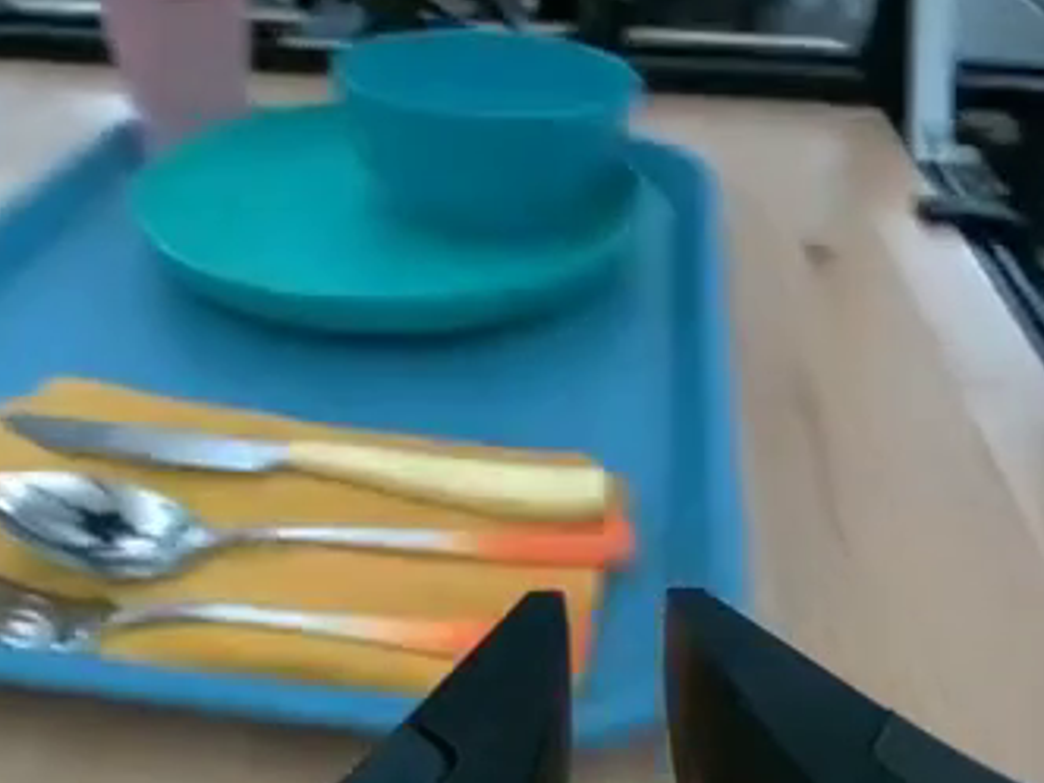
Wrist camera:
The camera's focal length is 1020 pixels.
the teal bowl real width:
12 centimetres.
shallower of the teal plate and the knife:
The knife.
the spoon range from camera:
32 centimetres.
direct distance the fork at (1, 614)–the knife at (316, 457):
11 centimetres.
